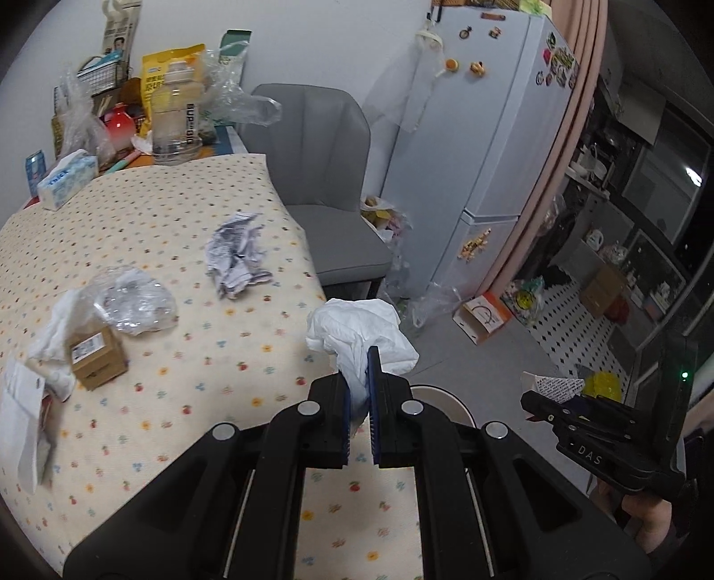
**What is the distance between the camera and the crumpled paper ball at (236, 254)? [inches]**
8.8 inches

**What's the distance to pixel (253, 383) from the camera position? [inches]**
7.3 inches

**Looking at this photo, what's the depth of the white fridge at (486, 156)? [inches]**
31.5 inches

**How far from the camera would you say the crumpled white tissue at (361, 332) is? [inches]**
5.0 inches

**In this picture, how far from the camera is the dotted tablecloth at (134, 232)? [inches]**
10.5 inches

